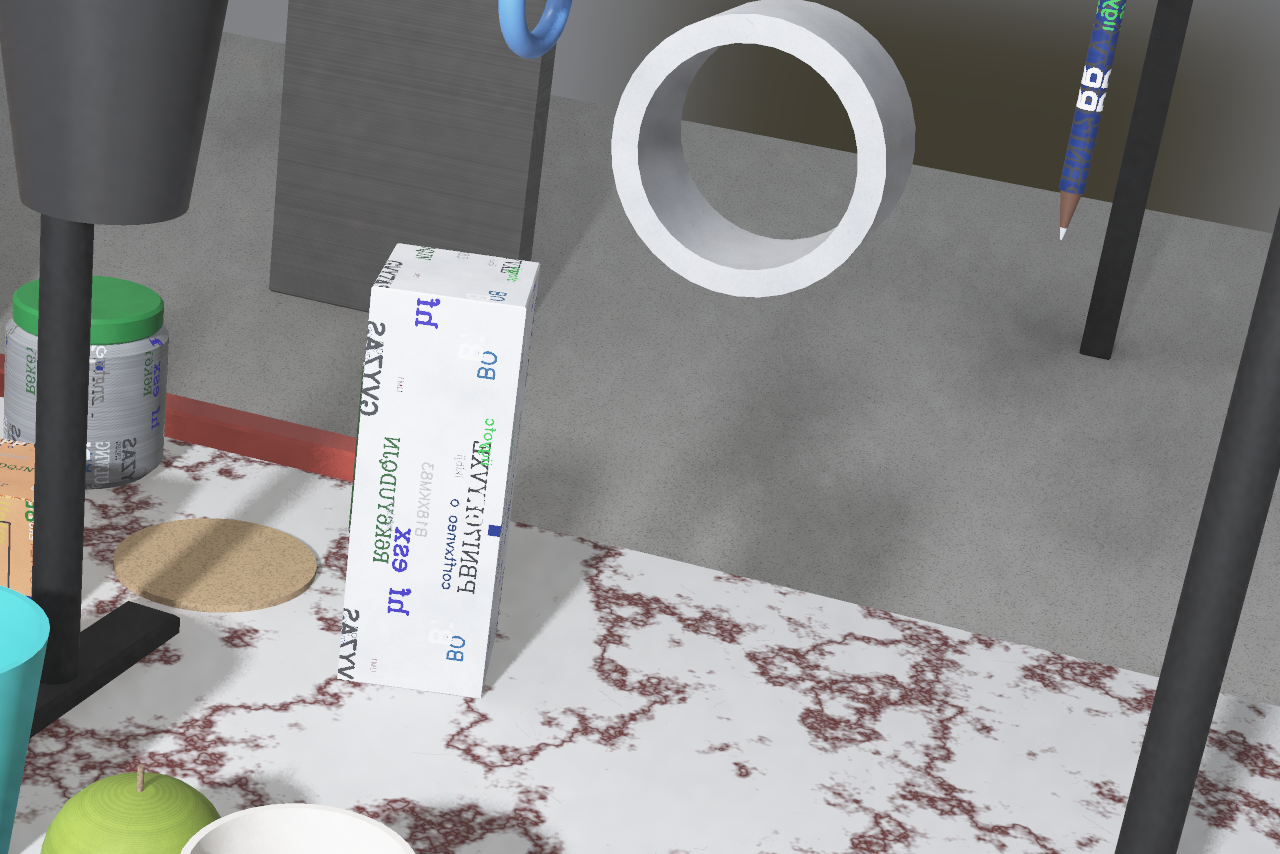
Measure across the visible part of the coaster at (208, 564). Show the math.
Physical size ≈ 10.3 cm
Edges: (113, 559), (315, 571)
Size in the image = √((315 - 113)² + (571 - 559)²) = 202 px
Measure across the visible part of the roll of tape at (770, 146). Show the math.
Physical size ≈ 10.4 cm
Edges: (622, 204), (908, 94)
Size in the image = √((908 - 622)² + (204 - 94)²) = 306 px
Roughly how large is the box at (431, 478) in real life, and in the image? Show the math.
Physical size ≈ 20.8 cm
Edges: (407, 688), (458, 252)
Size in the image = √((458 - 407)² + (688 - 252)²) = 439 px
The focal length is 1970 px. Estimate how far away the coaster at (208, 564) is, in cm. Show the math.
Depth = focal length · physical size / size in the image = 1970 · 10.3 / 202 = 100.5 cm
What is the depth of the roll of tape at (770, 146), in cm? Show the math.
Depth = focal length · physical size / size in the image = 1970 · 10.4 / 306 = 67.0 cm
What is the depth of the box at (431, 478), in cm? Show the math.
Depth = focal length · physical size / size in the image = 1970 · 20.8 / 439 = 93.3 cm
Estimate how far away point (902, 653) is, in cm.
104.6
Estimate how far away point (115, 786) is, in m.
0.719
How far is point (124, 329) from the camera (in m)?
1.075
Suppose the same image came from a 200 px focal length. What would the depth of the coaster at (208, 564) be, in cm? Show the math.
Depth = focal length · physical size / size in the image = 200 · 10.3 / 202 = 10.2 cm
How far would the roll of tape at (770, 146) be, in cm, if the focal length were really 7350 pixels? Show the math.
Depth = focal length · physical size / size in the image = 7350 · 10.4 / 306 = 249.8 cm
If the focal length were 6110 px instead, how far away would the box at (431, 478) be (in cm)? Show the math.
Depth = focal length · physical size / size in the image = 6110 · 20.8 / 439 = 289.5 cm
